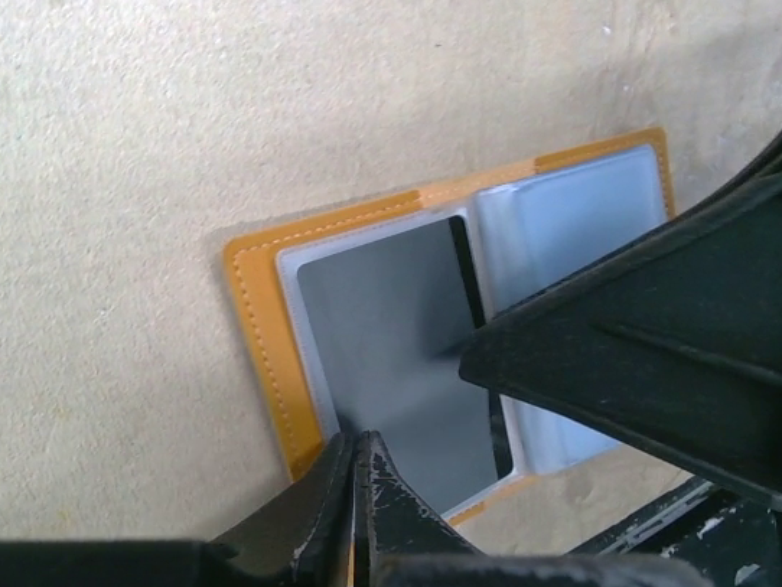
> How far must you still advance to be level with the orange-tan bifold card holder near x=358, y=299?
1.2 inches along the approach axis.
